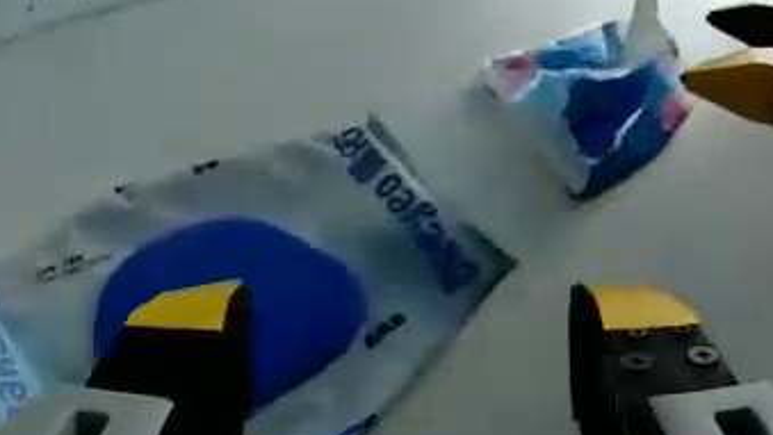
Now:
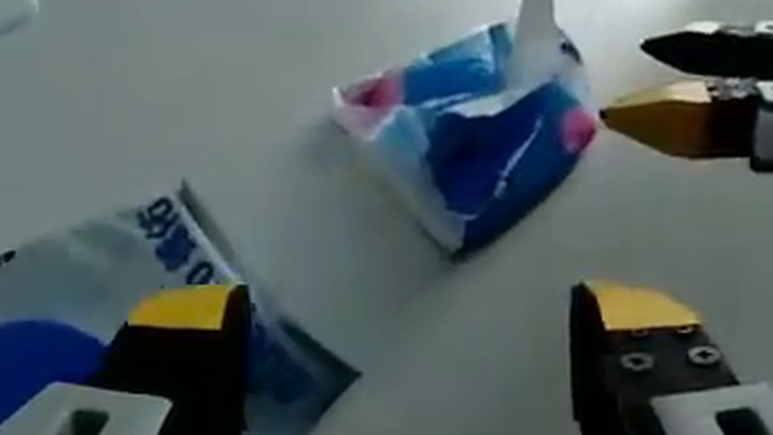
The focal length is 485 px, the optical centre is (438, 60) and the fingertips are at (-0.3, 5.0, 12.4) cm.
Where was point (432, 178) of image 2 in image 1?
[568, 128]
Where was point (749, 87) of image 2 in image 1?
out of view
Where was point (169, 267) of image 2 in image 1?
[360, 180]
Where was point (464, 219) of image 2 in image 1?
[589, 163]
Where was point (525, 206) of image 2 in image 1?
[633, 166]
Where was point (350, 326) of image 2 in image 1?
[507, 234]
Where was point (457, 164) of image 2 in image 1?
[585, 122]
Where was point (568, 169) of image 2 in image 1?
[666, 142]
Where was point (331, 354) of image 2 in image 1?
[497, 247]
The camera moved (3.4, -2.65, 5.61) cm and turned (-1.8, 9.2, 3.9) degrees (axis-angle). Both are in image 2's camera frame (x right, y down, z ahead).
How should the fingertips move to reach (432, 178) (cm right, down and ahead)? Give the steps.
In image 1: (568, 128)
Lens distortion: small
Without the rotation = (568, 128) rotated by (1.8, -9.2, -3.9) degrees = (491, 105)
Parallax in y = 105 - 178 = -73 px
Pixels from centre = 105 - 60 = 45 px
Depth = (focal length · move down - pixels from centre · move ahead) / parallax = (485 · (-2.65) - 45 · 5.61) / (-73) = (-1285.25 - 252.45) / (-73) = -1537.7 / (-73) = 21.1 cm
Right of the camera ≈ -0.3 cm
Down from the camera ≈ 5.3 cm
From the fingertips = (right, down, depth) - fingertips = (-0.3, 5.3, 21.1) - (-0.3, 5.0, 12.4) = (0.0, 0.3, 8.7) cm
Would the fingertips close on that exact spot? no
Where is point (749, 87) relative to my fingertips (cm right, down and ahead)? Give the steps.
In image 1: out of view, so can't triangulate
Depth ≈ 16.3 cm
Right of the camera ≈ 12.3 cm
Down from the camera ≈ 1.1 cm
From the fingertips = (right, down, depth) - fingertips = (12.3, 1.1, 16.3) - (-0.3, 5.0, 12.4) = (12.6, -3.9, 3.9) cm
Would the fingertips close on that exact spot? no
